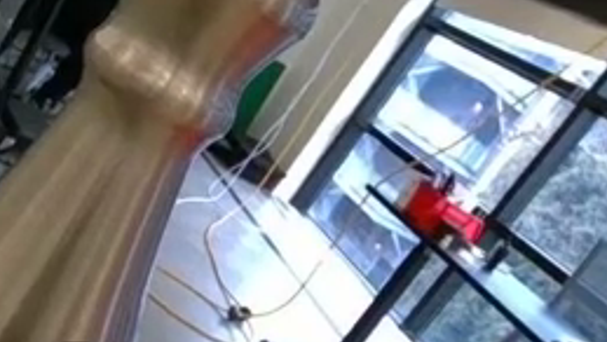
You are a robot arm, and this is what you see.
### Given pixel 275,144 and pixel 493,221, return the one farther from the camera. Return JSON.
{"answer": "pixel 275,144"}

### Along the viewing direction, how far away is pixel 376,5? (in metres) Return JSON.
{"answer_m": 5.09}

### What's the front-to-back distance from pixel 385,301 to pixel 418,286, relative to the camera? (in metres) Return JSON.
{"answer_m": 1.21}

